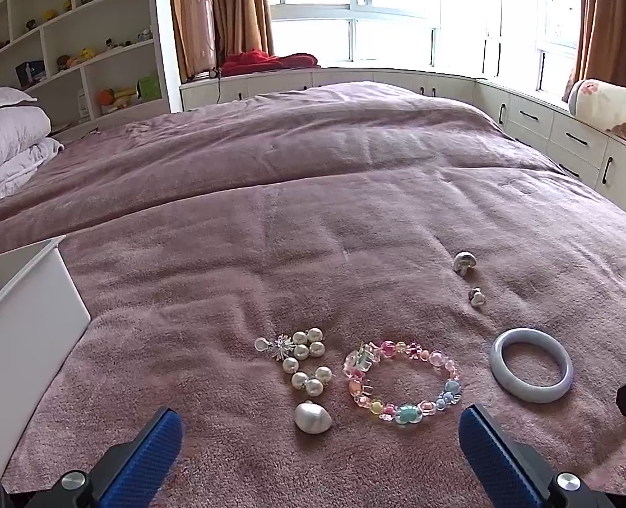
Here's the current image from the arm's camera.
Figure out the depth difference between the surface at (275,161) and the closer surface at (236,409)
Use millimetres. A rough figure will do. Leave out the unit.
342

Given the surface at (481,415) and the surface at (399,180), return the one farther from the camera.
surface at (399,180)

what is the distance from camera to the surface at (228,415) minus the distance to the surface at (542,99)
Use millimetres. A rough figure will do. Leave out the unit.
-1166

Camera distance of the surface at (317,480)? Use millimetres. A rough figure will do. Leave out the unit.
161

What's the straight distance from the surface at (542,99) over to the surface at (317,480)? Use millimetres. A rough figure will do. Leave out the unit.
1935

